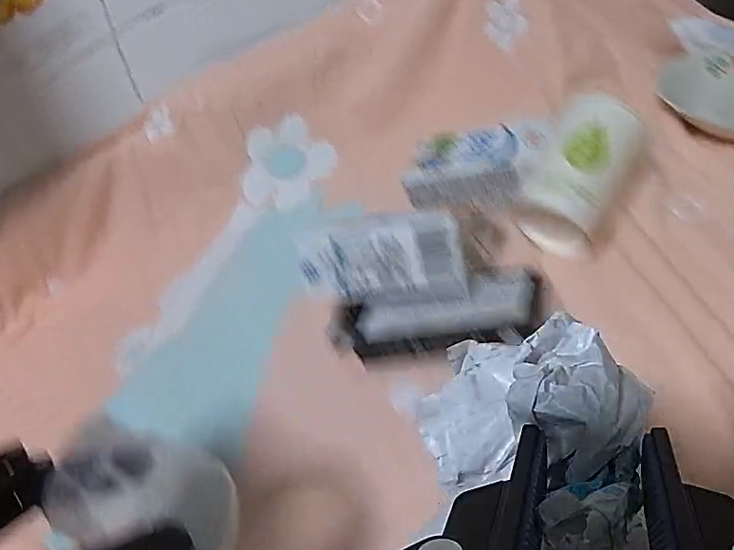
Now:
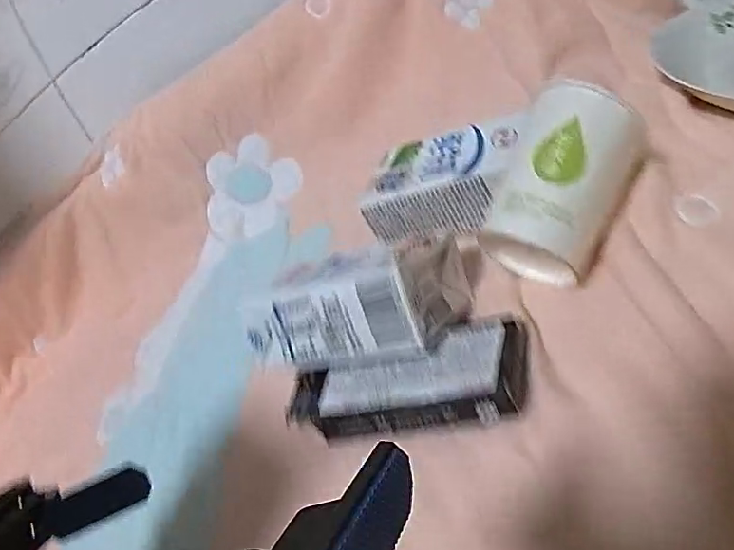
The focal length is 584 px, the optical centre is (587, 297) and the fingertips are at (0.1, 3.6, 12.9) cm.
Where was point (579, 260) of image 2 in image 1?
[594, 235]
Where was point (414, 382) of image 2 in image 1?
[452, 316]
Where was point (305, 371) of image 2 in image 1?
[348, 304]
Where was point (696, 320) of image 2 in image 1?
[686, 288]
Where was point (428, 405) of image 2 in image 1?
[462, 333]
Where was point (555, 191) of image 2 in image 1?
[583, 176]
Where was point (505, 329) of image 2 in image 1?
[532, 282]
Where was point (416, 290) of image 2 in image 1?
[464, 239]
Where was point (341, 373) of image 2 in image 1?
[384, 309]
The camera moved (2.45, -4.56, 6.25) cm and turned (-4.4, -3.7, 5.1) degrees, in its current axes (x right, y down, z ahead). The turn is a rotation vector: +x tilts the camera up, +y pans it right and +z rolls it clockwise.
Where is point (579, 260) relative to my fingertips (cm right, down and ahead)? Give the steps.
Match in image 1: (594, 235)
Lens distortion: small
Corrected for the turn = (594, 235) rotated by (4.4, 3.7, -5.1) degrees = (624, 187)
Shift in y = 187 - 260 = -73 px
Pixels from centre = 187 - 297 = -110 px
Depth = (focal length · move down - pixels from centre · move ahead) / shift = (584 · (-4.56) - (-110) · 6.25) / (-73) = (-2663.04 - (-687.5)) / (-73) = -1975.54 / (-73) = 27.1 cm
Right of the camera = (x - centre x) · depth / focal length = (579 - 587) · 27.1 / 584 = -0.4 cm
Down from the camera = (y - centre y) · depth / focal length = (260 - 297) · 27.1 / 584 = -1.7 cm
Offset = (right, down, depth) - fingertips = (-0.4, -1.7, 27.1) - (0.1, 3.6, 12.9) = (-0.5, -5.3, 14.2) cm
Between the fingers? no
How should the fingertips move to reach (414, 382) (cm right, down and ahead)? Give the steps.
Match in image 1: (452, 316)
Lens distortion: small
Corrected for the turn = (452, 316) rotated by (4.4, 3.7, -5.1) degrees = (491, 281)
Shift in y = 281 - 382 = -101 px
Pixels from centre = 281 - 297 = -16 px
Depth = (focal length · move down - pixels from centre · move ahead) / shift = (584 · (-4.56) - (-16) · 6.25) / (-101) = (-2663.04 - (-100)) / (-101) = -2563.04 / (-101) = 25.4 cm
Right of the camera ≈ -7.8 cm
Down from the camera ≈ 3.9 cm
Offset = (right, down, depth) - fingertips = (-7.8, 3.9, 25.4) - (0.1, 3.6, 12.9) = (-7.9, 0.3, 12.5) cm
Between the fingers? no
